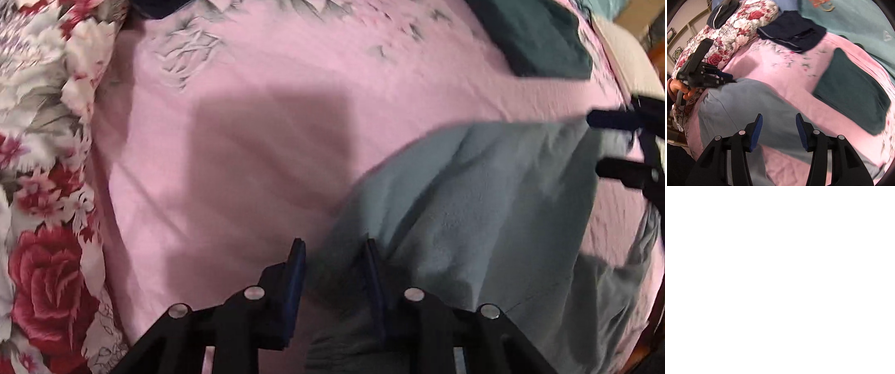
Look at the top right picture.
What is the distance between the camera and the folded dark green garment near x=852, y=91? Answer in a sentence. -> The folded dark green garment near x=852, y=91 sits about 16.2 centimetres away.
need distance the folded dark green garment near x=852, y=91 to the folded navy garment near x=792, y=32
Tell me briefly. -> About 27.4 centimetres, straight-line.
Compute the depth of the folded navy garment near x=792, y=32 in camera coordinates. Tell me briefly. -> Maybe 26.5 centimetres.
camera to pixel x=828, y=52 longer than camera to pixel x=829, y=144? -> Yes.
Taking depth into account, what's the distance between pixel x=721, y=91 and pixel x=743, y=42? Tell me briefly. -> ~24.8 centimetres
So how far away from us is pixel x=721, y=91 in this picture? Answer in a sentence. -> That's 20.4 centimetres.
